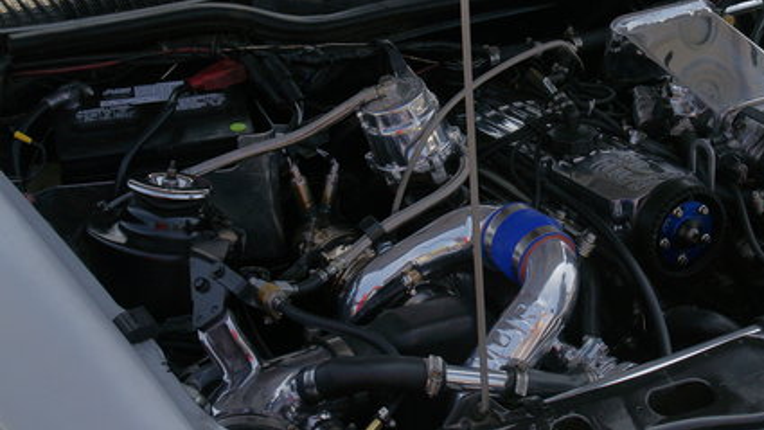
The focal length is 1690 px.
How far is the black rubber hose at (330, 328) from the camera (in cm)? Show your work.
Edges: (276, 307), (396, 349)
True size ≈ 15.7 cm
Size in pixels = √((396 - 276)² + (349 - 307)²) = 127 px
Distance = focal length · true size / size in pixels = 1690 · 15.7 / 127 = 208.9 cm
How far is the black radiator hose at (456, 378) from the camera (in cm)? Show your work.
Edges: (294, 380), (576, 376)
True size ≈ 32.9 cm
Size in pixels = √((576 - 294)² + (380 - 376)²) = 282 px
Distance = focal length · true size / size in pixels = 1690 · 32.9 / 282 = 197.2 cm
